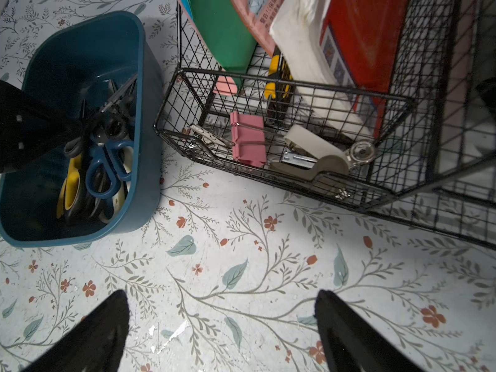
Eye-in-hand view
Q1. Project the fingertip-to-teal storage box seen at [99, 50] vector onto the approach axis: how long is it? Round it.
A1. 25 cm.

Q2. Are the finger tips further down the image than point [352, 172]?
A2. Yes.

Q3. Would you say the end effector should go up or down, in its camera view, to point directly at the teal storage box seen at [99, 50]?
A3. That's a move up.

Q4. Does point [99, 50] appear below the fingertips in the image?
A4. No.

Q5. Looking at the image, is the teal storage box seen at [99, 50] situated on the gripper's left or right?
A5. Left for the teal storage box seen at [99, 50].

